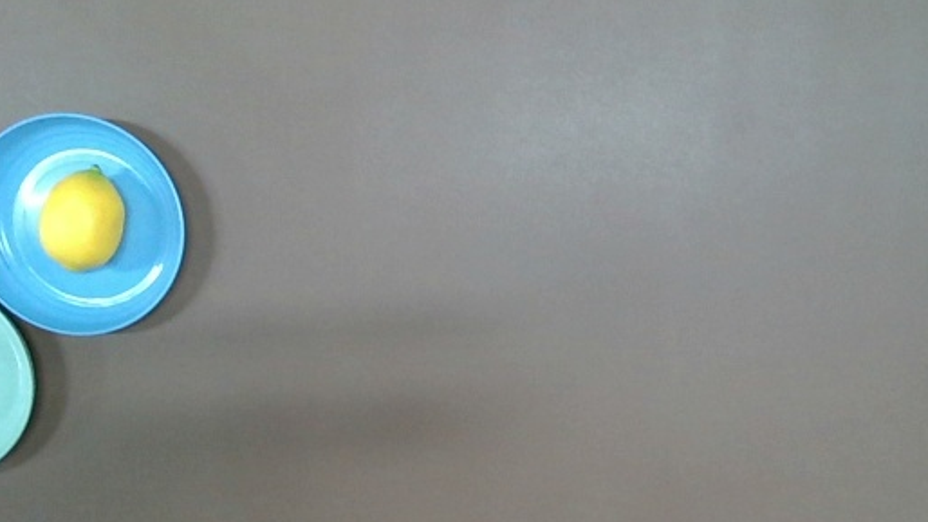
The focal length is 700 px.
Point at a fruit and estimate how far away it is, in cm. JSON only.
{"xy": [82, 219], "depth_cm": 59.4}
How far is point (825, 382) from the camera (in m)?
0.670
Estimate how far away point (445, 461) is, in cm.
68.3
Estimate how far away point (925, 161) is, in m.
0.640
